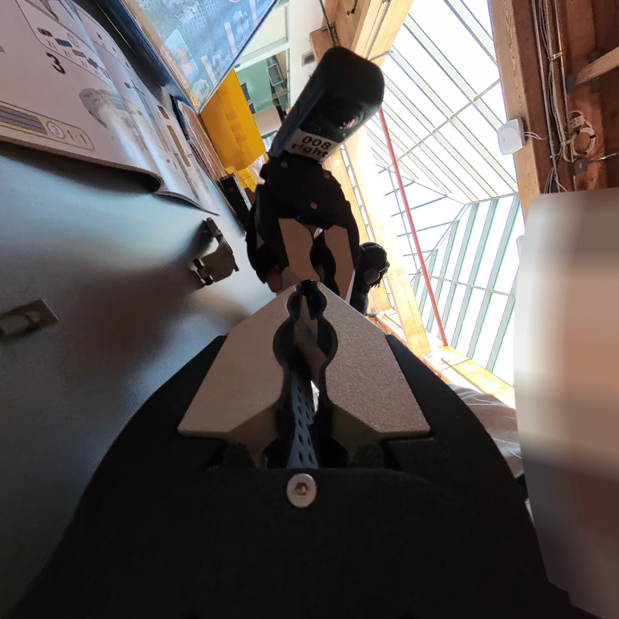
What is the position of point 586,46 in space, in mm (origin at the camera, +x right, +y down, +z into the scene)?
(2121, -2012, 1988)

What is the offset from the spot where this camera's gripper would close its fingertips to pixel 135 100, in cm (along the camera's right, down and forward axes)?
(-13.6, -14.9, 5.1)

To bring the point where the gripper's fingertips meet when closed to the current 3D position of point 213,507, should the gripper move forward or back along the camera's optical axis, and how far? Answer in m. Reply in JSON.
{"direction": "back", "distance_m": 0.105}

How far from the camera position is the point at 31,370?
0.242 feet

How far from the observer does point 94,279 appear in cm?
10.8

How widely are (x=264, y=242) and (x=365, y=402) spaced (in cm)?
16.0

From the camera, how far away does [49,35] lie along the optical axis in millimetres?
119

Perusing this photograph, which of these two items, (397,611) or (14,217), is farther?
(14,217)

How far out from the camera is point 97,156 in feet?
0.406

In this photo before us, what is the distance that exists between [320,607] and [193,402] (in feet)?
0.167

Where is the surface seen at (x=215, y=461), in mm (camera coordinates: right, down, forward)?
(-22, 35, 60)

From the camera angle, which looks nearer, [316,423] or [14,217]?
[14,217]

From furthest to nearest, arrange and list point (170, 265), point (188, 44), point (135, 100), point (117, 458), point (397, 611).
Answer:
1. point (188, 44)
2. point (135, 100)
3. point (170, 265)
4. point (117, 458)
5. point (397, 611)

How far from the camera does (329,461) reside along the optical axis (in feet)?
0.850

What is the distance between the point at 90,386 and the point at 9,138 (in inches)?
3.57

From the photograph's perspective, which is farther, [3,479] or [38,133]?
[38,133]

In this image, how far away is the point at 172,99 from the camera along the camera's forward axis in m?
0.368

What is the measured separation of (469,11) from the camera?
379.0cm

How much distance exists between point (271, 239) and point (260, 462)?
14.8 centimetres

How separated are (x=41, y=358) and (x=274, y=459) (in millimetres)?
156

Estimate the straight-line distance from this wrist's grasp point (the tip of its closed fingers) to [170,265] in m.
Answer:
0.098

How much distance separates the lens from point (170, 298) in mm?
158

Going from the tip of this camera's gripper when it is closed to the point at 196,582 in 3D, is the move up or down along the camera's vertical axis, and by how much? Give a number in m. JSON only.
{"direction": "down", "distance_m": 0.056}

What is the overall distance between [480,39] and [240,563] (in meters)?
6.177

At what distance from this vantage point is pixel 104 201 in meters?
0.134

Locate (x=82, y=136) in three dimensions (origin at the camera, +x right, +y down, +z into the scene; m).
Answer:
(-0.104, -0.079, 0.119)

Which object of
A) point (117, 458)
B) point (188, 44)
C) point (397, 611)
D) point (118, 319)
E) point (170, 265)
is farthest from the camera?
point (188, 44)
